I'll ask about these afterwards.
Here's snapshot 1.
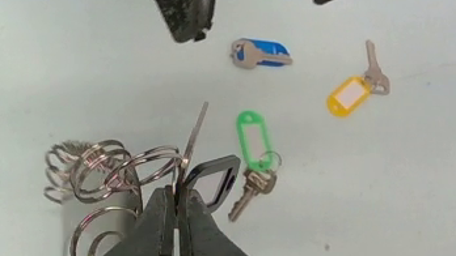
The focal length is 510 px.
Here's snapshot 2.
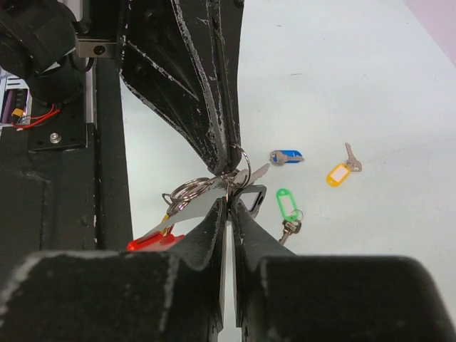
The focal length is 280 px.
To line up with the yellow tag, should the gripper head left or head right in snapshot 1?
right
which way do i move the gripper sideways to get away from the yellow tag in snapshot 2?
left
